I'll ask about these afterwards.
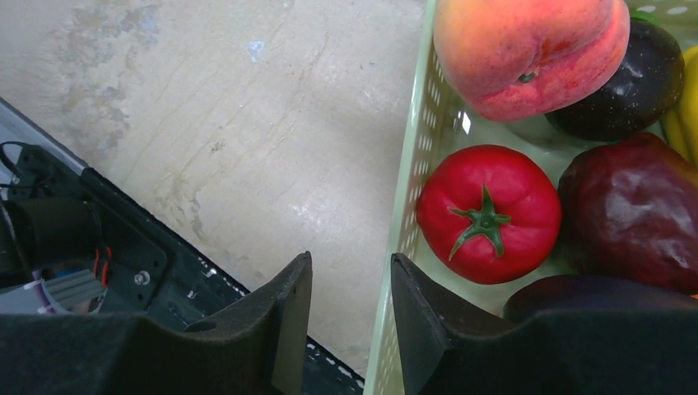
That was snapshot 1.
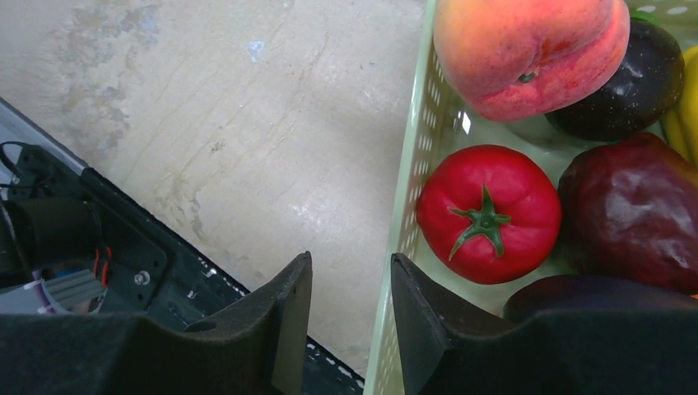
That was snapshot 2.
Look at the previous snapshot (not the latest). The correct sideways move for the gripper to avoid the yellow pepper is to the left.
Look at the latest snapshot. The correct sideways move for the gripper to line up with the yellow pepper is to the right.
